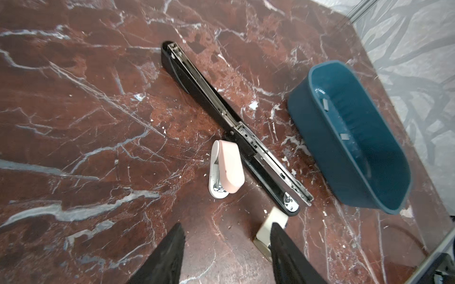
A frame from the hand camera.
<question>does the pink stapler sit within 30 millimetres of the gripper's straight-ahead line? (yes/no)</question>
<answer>yes</answer>
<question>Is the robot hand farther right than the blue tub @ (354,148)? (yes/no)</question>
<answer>no</answer>
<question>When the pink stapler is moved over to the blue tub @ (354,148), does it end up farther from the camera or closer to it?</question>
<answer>farther</answer>
